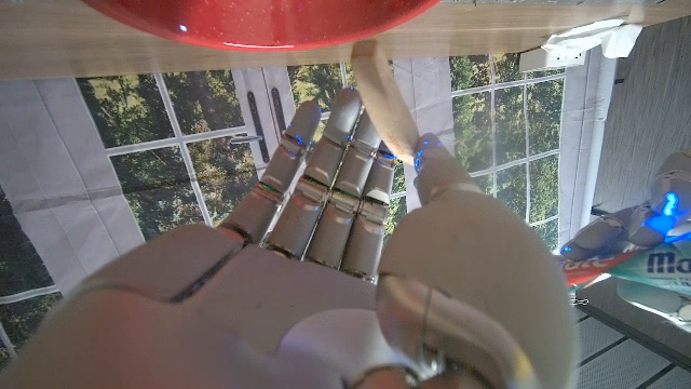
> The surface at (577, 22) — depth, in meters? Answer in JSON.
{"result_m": 0.412}
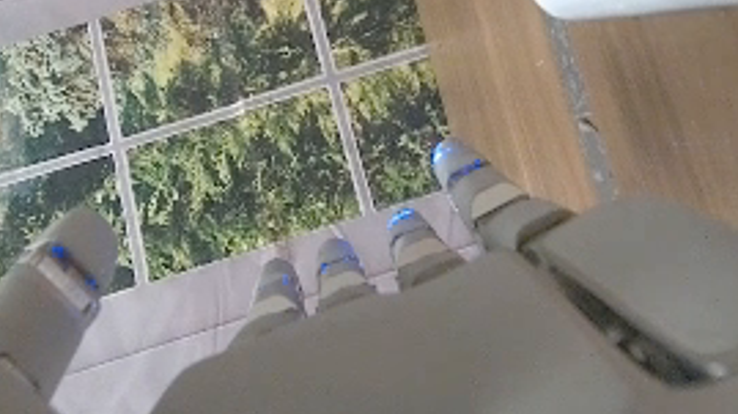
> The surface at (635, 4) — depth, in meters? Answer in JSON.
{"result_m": 0.160}
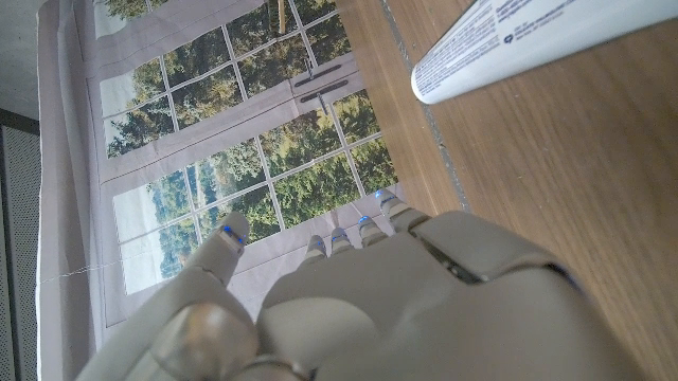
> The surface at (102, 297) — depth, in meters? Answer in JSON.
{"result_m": 0.553}
